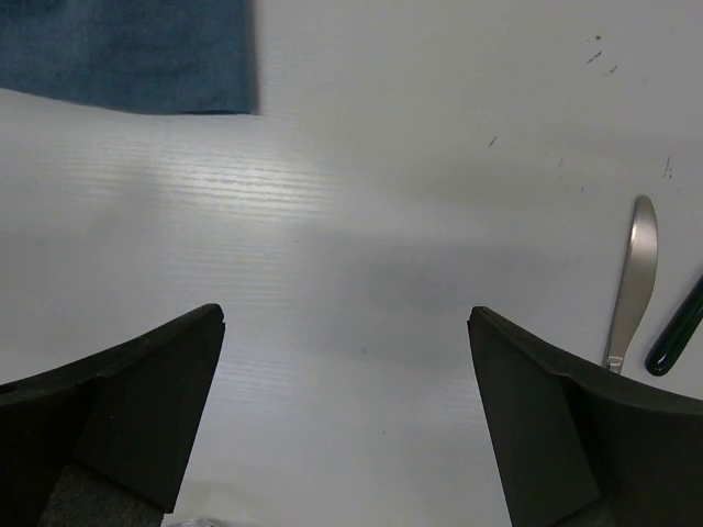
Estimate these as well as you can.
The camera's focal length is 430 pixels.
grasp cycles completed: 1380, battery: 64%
Check the distance from my fingertips to the point at (635,280). Answer in mm. Reply in plain English.
Something like 237 millimeters.
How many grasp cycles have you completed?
I have completed 1380 grasp cycles.
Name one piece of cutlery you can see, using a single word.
Knife
Camera view: the dark green handle at (678,329) left or right of the gripper? Reply in plain English.
Pretty sure it's right.
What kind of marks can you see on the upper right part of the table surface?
Small dark scuffs
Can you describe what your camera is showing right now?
Two dark gripper fingers reach over a white table with a blue cloth at the top left, and a knife with a metal blade and part of a dark green handle at the right.
How far does the camera sit from the dark green handle at (678,329)? Answer in mm. Reply in plain English.
Its depth is about 288 millimeters.
